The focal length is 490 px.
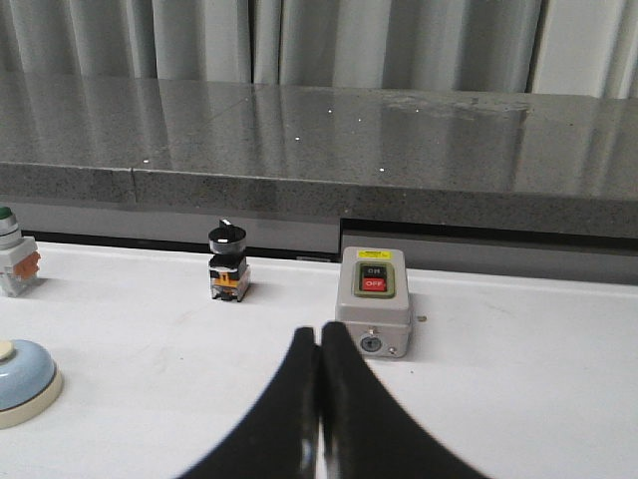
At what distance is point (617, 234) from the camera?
1.569 ft

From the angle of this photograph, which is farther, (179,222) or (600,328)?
(179,222)

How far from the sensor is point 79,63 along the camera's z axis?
1.17 metres

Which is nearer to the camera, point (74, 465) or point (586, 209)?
point (74, 465)

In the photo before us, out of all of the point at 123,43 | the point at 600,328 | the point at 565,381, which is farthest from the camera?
the point at 123,43

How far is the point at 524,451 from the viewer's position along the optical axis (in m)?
0.32

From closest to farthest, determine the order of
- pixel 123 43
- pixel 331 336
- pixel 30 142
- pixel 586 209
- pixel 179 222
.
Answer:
pixel 331 336 < pixel 586 209 < pixel 179 222 < pixel 30 142 < pixel 123 43

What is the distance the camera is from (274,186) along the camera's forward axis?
1.666 ft

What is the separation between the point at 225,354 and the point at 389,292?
5.62 inches

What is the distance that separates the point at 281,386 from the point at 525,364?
366mm

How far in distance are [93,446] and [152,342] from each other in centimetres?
10.6

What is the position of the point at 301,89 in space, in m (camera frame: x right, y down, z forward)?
(-0.030, -0.292, 1.038)

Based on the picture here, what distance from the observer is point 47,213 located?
0.57m

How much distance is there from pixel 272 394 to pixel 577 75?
1.14 m

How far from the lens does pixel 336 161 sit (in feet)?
1.86

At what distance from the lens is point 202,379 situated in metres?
0.38

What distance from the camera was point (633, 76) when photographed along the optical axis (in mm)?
992

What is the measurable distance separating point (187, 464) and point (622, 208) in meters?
0.43

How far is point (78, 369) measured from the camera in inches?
15.06

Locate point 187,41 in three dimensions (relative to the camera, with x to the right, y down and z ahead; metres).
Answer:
(-0.290, -0.422, 1.120)

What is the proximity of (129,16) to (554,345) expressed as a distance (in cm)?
107.0

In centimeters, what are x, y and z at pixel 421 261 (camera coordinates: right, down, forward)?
(11.5, 3.7, 53.8)

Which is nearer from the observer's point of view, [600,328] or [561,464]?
[561,464]
